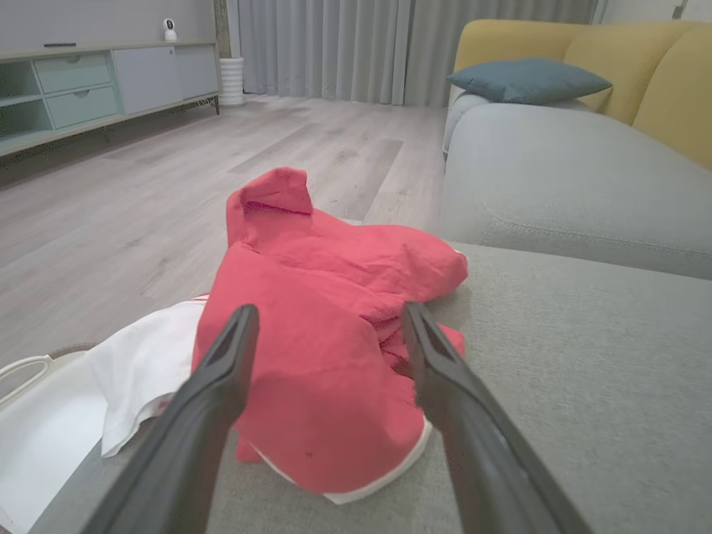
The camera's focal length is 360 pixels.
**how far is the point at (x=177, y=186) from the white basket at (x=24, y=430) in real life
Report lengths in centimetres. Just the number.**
125.4

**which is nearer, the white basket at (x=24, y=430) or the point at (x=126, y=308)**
white basket at (x=24, y=430)

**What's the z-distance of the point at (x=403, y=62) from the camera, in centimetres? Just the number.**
337.5

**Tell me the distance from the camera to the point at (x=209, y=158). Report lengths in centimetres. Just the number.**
186.6

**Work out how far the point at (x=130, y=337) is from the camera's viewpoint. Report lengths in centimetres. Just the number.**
23.1

